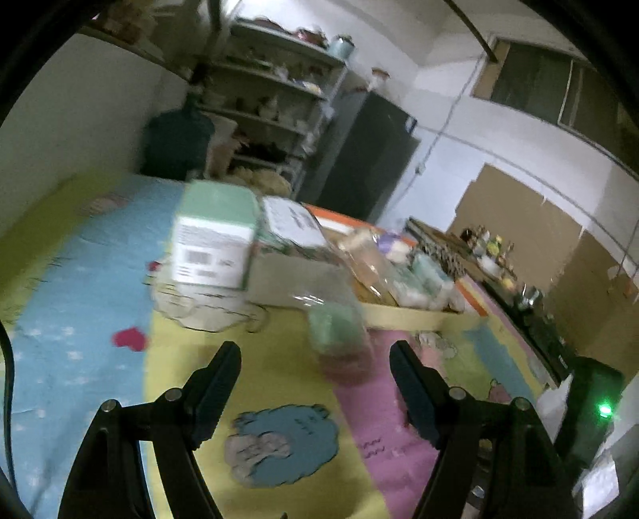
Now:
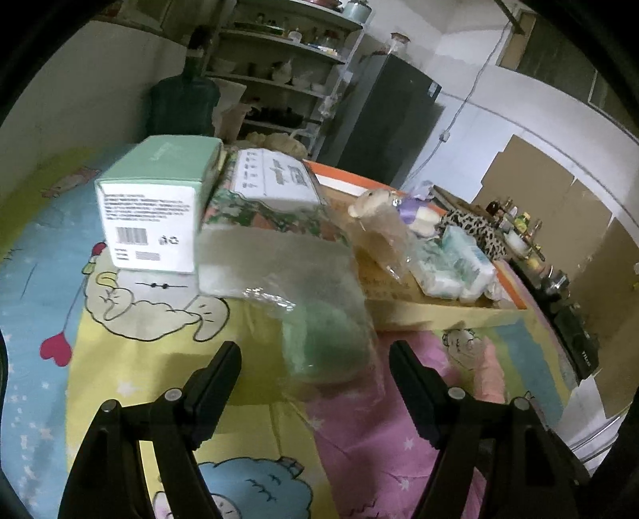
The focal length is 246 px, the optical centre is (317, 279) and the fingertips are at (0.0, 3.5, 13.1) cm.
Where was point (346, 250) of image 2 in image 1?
[347, 273]
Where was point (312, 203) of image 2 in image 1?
[322, 242]
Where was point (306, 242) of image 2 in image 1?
[323, 266]
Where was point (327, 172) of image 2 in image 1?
[322, 214]
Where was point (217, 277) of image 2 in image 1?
[262, 290]
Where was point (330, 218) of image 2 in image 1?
[335, 252]
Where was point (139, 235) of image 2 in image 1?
[203, 257]
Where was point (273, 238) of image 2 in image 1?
[303, 263]
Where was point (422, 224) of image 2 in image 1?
[396, 254]
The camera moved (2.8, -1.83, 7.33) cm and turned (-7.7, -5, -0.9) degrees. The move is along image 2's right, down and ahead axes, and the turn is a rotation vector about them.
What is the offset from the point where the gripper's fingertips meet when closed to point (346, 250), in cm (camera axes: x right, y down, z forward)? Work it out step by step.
In image 1: (347, 273)
Lens distortion: small
Without the rotation = (347, 273) rotated by (7.7, 5, 0.9) degrees = (370, 240)
Disparity in x = 370 - 346 = 24 px
Pixels from centre = 370 - 317 = 53 px
Depth = (focal length * move right - pixels from centre * move ahead) / disparity = (246 * 2.8 - 53 * 7.33) / 24 = (688.8 - 388.49) / 24 = 300.31 / 24 = 12.5 cm
Right of the camera = (x - centre x) * depth / focal length = (346 - 317) * 12.5 / 246 = 1.5 cm
Down from the camera = (y - centre y) * depth / focal length = (250 - 279) * 12.5 / 246 = -1.5 cm
From the fingertips = (right, down, depth) - fingertips = (1.5, -1.5, 12.5) - (0.0, 3.5, 13.1) = (1.5, -5.0, -0.6) cm
Between the fingers? no
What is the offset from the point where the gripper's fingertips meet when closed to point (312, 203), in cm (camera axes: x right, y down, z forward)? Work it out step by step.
In image 1: (322, 242)
Lens distortion: small
Without the rotation = (322, 242) rotated by (7.7, 5, 0.9) degrees = (345, 207)
Disparity in x = 345 - 312 = 33 px
Pixels from centre = 345 - 317 = 28 px
Depth = (focal length * move right - pixels from centre * move ahead) / disparity = (246 * 2.8 - 28 * 7.33) / 33 = (688.8 - 205.24) / 33 = 483.56 / 33 = 14.7 cm
Right of the camera: about -0.3 cm
Down from the camera: about -4.7 cm
From the fingertips = (right, down, depth) - fingertips = (-0.3, -4.7, 14.7) - (0.0, 3.5, 13.1) = (-0.3, -8.2, 1.6) cm
Between the fingers? no
